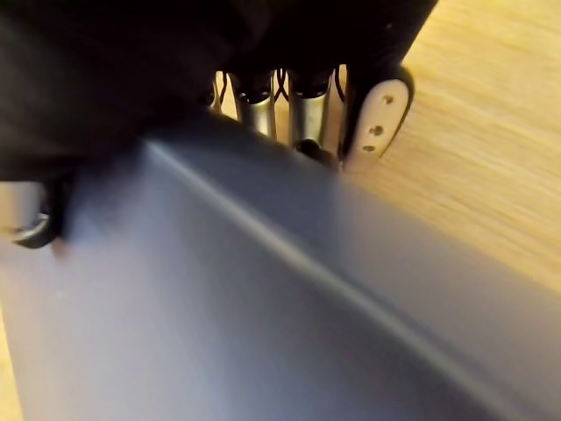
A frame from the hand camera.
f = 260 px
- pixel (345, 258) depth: 6.0 centimetres
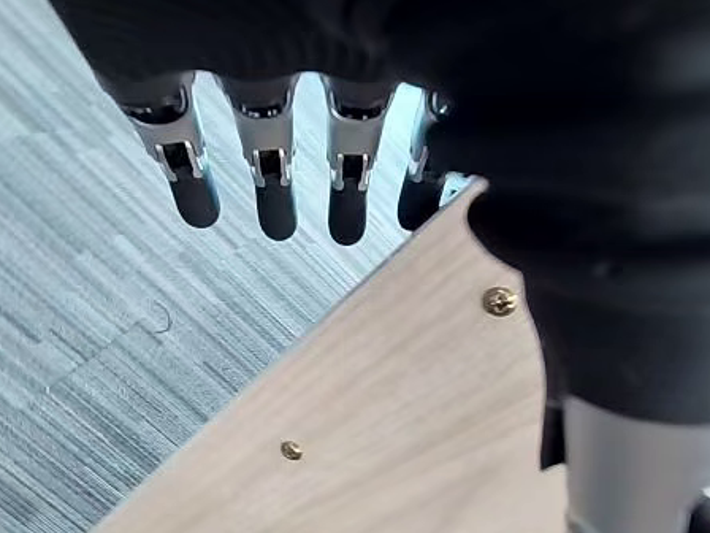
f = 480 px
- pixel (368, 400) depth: 16.8 centimetres
